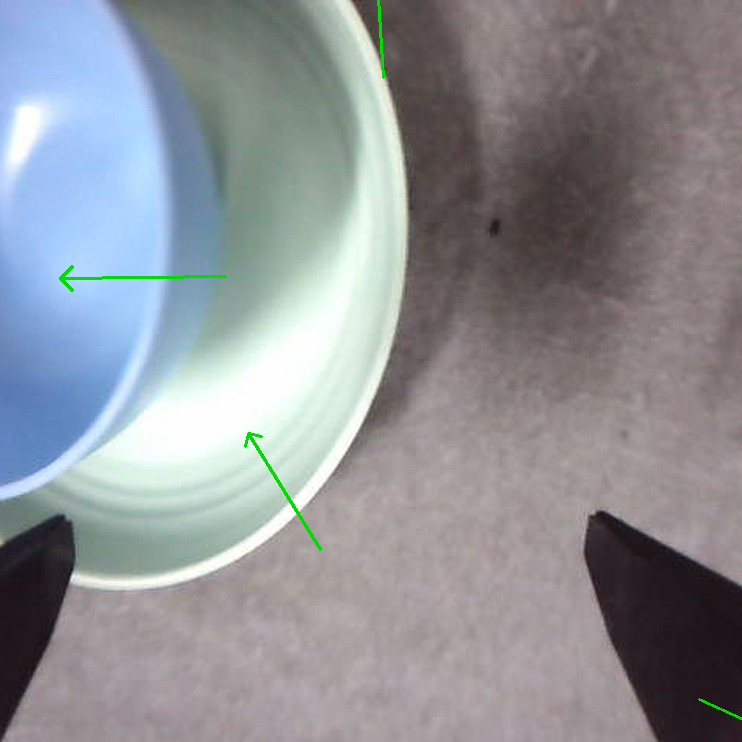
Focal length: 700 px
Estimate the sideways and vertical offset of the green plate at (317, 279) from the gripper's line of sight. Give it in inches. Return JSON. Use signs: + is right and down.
{"right_in": -0.2, "down_in": -1.0}
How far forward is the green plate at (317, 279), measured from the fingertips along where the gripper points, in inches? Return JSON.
{"result_in": 3.4}
